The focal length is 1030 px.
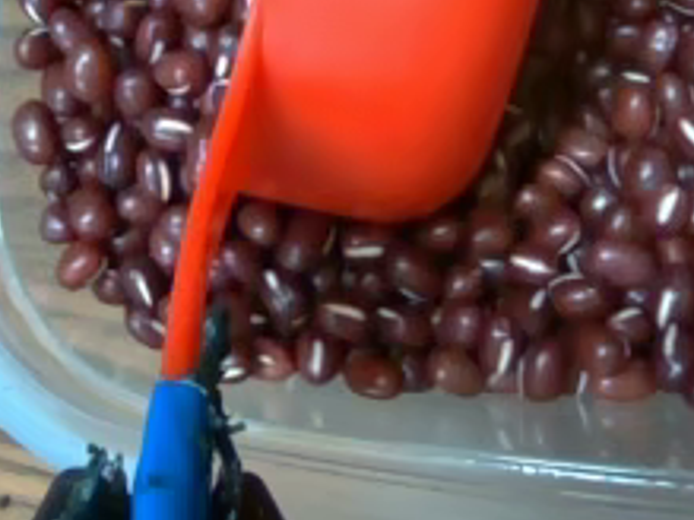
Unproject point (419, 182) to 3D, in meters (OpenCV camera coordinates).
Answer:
(0.008, -0.009, 0.118)

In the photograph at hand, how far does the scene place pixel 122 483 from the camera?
0.288 ft

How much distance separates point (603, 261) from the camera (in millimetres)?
133

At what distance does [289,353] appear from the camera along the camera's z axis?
143mm

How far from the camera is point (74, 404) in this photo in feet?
0.394

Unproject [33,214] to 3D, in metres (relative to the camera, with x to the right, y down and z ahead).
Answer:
(-0.043, -0.006, 0.136)

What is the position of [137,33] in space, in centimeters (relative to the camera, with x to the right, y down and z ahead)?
(-2.8, -3.0, 13.4)

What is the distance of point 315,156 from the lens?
11.5 cm

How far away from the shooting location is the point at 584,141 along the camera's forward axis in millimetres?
137

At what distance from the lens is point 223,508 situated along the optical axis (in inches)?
3.29

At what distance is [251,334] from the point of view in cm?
14.0

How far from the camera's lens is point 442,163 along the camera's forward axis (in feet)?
0.383
